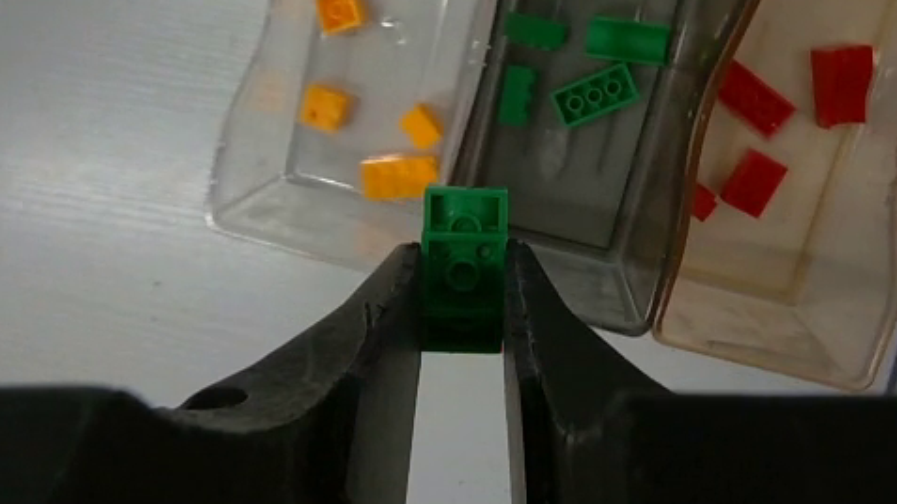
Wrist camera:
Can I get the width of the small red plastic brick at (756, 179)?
1.8 cm.
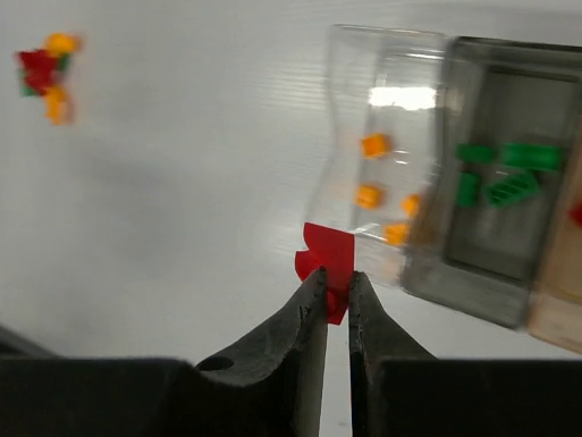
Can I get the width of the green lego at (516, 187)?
1.9 cm.
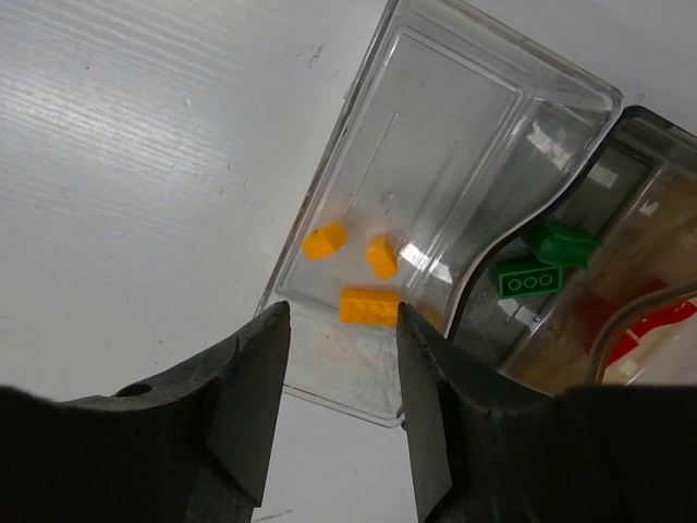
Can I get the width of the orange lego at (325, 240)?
1.4 cm.
